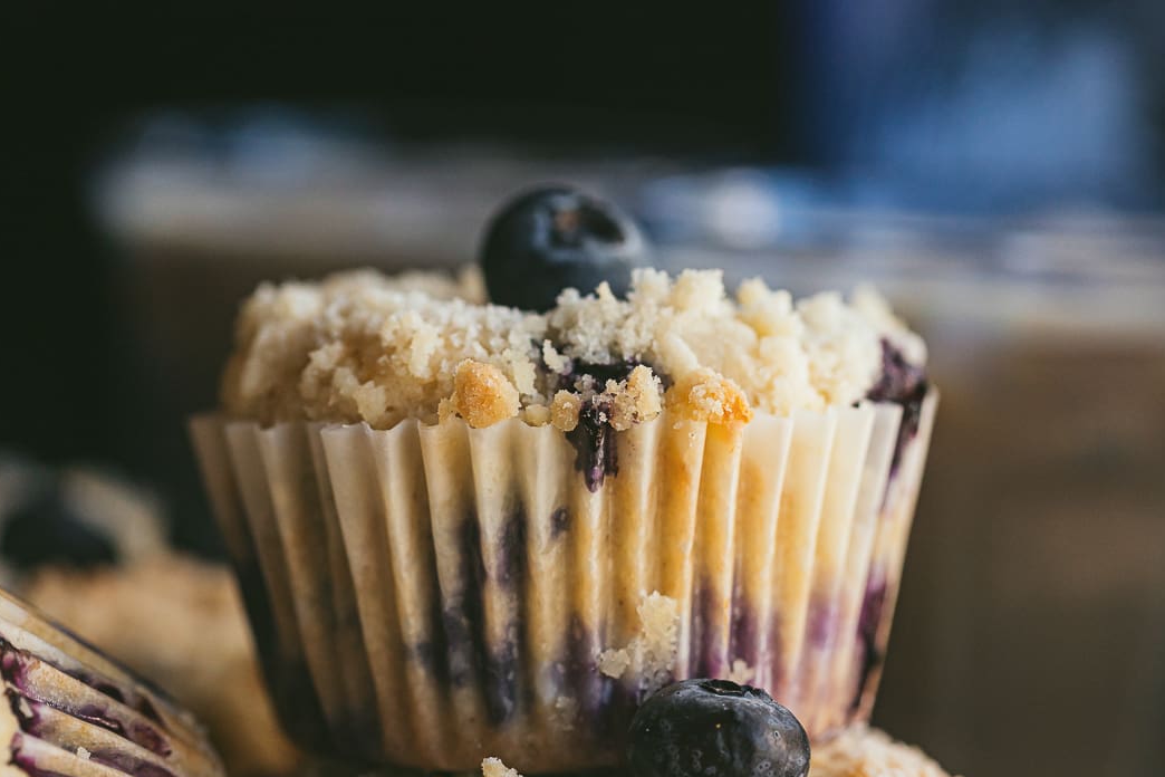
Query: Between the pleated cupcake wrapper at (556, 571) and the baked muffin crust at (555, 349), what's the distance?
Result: It's about 0.8 inches.
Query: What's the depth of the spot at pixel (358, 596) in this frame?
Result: Looks like 6.6 inches.
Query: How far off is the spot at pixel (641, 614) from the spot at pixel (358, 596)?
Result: Best guess: 1.1 inches.
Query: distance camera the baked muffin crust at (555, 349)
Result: Its depth is about 6.4 inches.
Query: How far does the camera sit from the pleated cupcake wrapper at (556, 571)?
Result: Depth: 6.4 inches.
